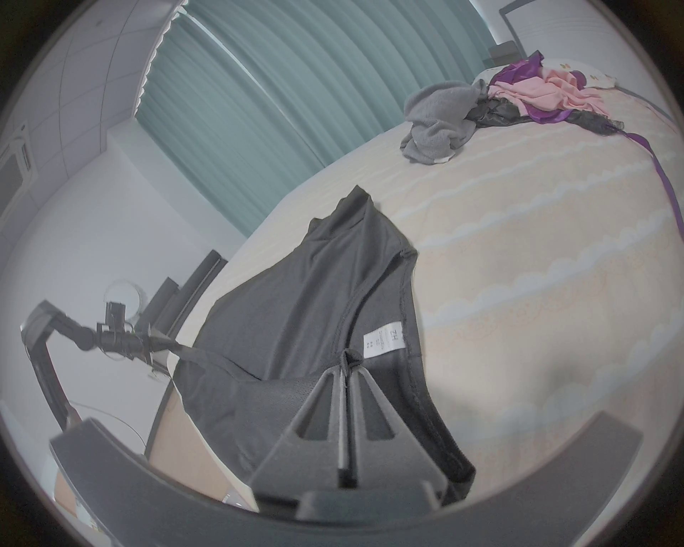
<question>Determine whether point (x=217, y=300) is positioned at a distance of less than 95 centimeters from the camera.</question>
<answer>Yes.</answer>
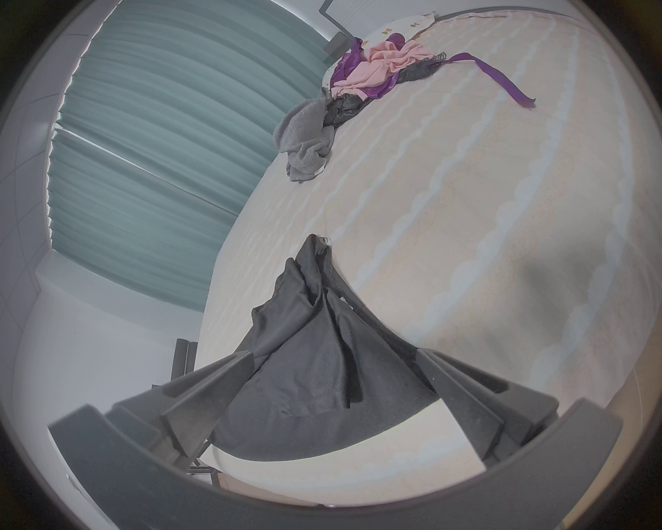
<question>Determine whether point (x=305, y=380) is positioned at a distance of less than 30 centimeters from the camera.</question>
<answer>Yes.</answer>
